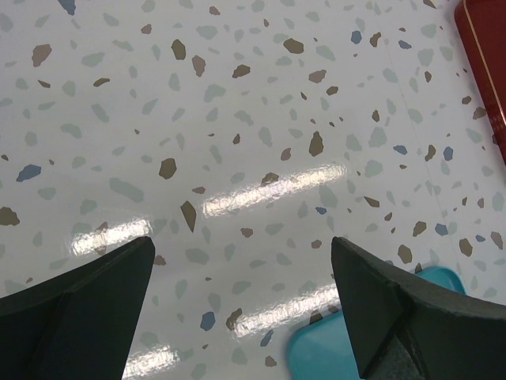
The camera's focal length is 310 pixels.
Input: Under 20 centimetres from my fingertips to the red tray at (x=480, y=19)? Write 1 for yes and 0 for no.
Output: 0
